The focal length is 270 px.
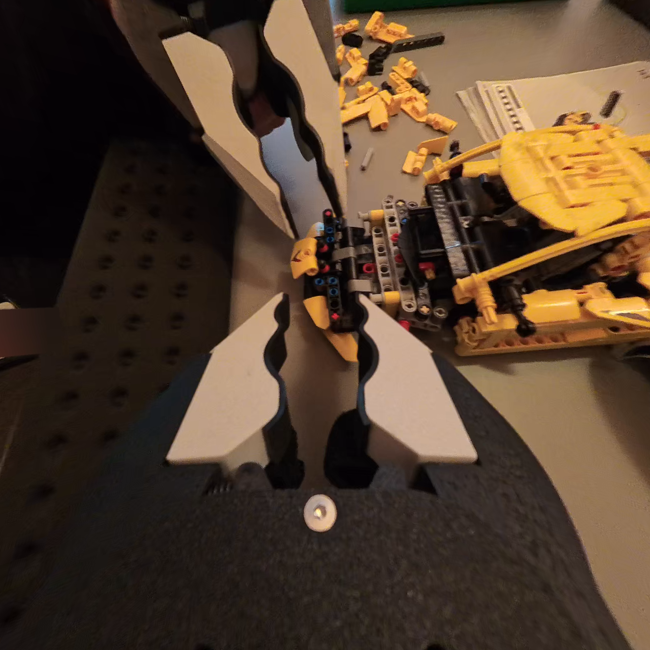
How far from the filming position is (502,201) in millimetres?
169

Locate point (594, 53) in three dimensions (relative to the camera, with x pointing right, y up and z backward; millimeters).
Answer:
(274, 276, -277)

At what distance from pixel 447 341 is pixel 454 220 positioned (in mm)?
72

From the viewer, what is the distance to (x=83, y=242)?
17.9 cm

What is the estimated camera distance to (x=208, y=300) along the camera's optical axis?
0.173 meters

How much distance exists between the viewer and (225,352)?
3.69 inches

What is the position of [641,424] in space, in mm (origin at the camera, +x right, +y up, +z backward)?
(173, -54, -149)

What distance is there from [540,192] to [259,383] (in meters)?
0.143

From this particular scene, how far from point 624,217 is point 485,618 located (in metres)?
0.157

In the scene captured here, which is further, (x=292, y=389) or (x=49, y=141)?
(x=49, y=141)

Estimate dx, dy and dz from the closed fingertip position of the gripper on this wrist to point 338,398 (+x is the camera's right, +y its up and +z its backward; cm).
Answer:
(0.9, -5.9, -1.0)

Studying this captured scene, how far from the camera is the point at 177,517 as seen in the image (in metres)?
0.049

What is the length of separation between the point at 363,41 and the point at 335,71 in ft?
0.810

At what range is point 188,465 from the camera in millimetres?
62

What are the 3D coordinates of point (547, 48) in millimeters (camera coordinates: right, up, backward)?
(233, 289, -285)

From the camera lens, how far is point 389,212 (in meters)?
0.178

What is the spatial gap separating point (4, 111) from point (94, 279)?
0.158 meters

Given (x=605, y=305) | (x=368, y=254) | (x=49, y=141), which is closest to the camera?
(x=605, y=305)

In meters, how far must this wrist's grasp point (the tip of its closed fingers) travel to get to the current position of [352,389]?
0.058

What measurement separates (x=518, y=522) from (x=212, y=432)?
67 mm

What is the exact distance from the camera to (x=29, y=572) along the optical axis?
114mm

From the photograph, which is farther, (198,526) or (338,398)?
(338,398)

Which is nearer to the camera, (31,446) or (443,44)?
(31,446)

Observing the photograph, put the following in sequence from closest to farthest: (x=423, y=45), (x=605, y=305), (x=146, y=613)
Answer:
(x=146, y=613) → (x=605, y=305) → (x=423, y=45)

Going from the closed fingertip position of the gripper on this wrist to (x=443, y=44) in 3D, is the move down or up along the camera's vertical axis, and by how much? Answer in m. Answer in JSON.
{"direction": "up", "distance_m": 0.292}

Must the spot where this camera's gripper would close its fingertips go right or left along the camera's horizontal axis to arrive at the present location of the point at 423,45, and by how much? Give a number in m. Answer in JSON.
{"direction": "right", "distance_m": 0.108}

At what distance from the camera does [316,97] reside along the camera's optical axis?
0.139m
